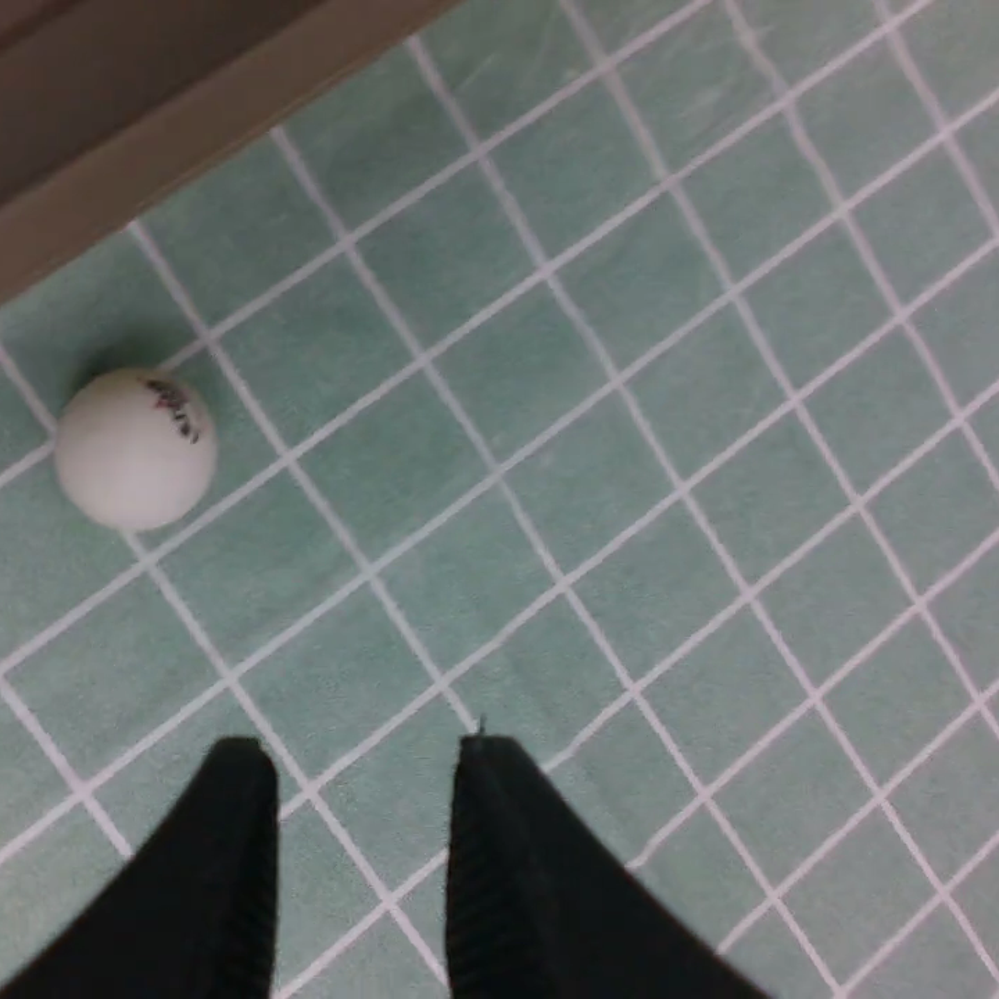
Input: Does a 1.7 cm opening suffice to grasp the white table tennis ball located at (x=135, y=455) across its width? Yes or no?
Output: no
